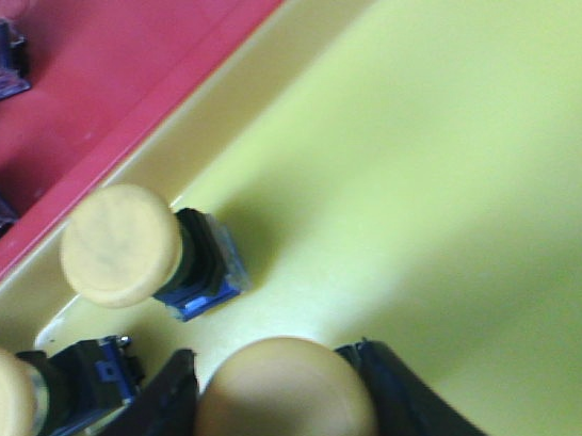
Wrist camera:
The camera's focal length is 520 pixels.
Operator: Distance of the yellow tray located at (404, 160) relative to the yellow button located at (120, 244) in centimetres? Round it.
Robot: about 12 cm
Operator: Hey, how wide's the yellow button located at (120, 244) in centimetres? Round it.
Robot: about 4 cm
